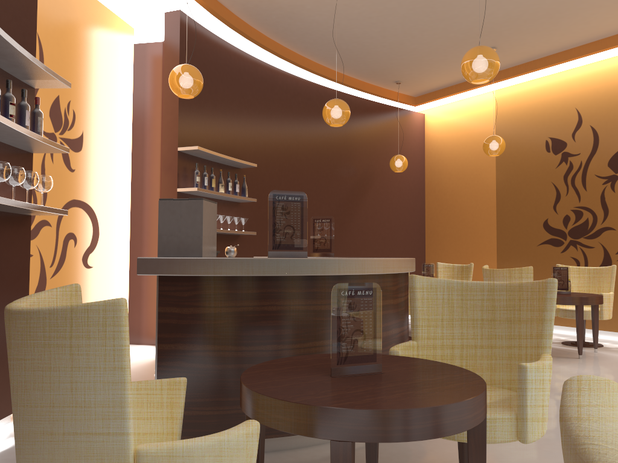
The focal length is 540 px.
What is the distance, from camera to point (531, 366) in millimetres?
2173

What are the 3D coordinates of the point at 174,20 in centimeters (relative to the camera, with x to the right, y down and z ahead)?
(-147, -232, 587)

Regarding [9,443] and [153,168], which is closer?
[9,443]

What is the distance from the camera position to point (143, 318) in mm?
6620

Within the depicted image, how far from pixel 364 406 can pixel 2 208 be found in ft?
8.38

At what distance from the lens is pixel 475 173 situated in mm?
9132

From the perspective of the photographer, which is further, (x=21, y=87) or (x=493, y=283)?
(x=21, y=87)

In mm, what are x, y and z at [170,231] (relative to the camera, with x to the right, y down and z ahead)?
(-796, 2, 3077)

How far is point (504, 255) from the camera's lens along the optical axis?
8635mm

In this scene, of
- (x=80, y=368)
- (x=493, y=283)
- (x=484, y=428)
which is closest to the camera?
(x=80, y=368)

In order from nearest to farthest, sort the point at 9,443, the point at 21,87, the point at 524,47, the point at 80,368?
the point at 80,368
the point at 9,443
the point at 21,87
the point at 524,47

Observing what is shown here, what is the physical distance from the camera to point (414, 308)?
9.16 feet

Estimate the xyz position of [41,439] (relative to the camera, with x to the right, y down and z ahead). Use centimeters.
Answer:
(-62, 48, 124)

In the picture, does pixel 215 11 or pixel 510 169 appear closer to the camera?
pixel 215 11

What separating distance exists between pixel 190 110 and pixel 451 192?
527 centimetres

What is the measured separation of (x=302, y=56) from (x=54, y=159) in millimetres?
4027

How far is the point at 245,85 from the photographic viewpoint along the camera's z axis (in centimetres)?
706

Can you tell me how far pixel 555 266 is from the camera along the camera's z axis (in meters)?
6.36

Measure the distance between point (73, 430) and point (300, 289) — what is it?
1.96 metres

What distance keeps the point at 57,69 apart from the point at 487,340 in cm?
451

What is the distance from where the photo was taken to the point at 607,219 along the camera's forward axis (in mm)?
7374

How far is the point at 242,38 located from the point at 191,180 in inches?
82.7

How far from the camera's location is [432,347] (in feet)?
9.13
